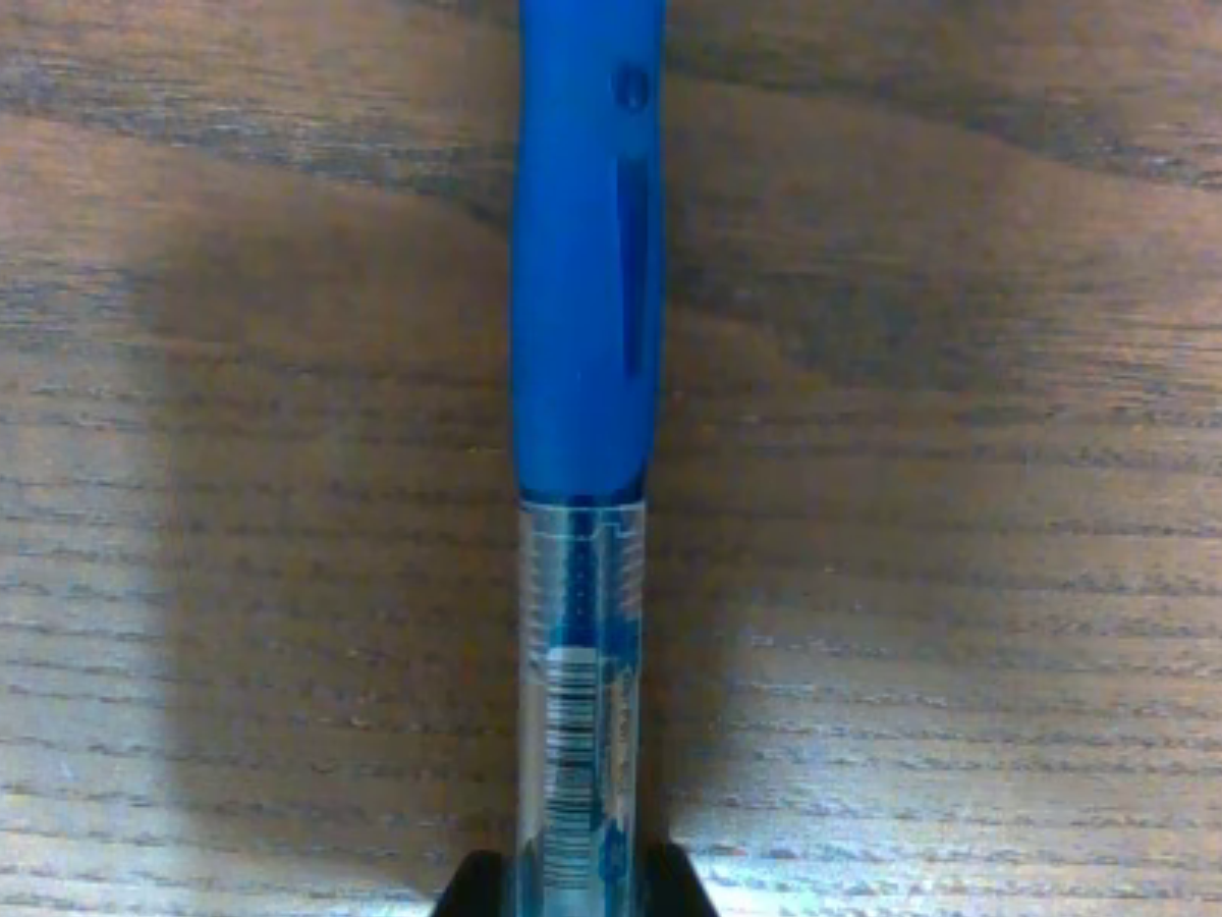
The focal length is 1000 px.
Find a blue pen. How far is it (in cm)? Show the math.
Pixel: (588, 285)
Edges: (520, 550), (643, 550)
Size in pixels = 643 − 520 = 123 px
Real size ≈ 1.0 cm
Depth = focal length × real size / size in pixels = 1000 × 1.0 / 123 = 8.1 cm
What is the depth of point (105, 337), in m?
0.086
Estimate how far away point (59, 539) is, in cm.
9.0
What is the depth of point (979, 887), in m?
0.101
